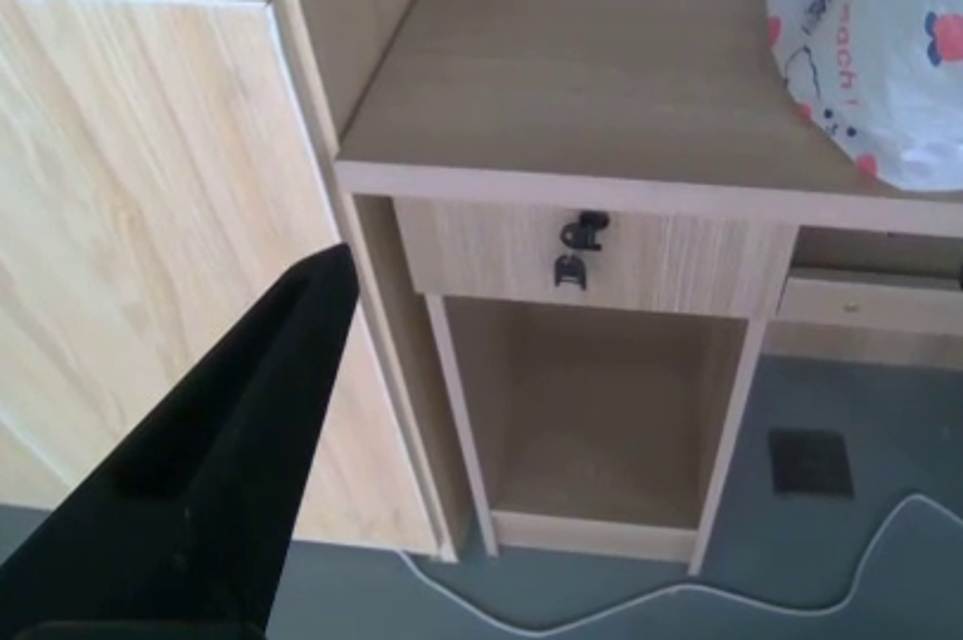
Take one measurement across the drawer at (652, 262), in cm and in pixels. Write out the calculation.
Real size ≈ 28.4 cm
Opposite edges: (405, 245), (786, 272)
Size in the image = √((786 - 405)² + (272 - 245)²) = 382 px
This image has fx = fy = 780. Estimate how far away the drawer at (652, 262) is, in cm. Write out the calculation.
Distance = focal length · real size / size in the image = 780 · 28.4 / 382 = 58.0 cm
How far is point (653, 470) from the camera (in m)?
0.974
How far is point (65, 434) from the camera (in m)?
0.828
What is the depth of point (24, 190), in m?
0.565
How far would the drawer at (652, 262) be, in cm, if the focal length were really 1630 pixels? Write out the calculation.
Distance = focal length · real size / size in the image = 1630 · 28.4 / 382 = 121.2 cm
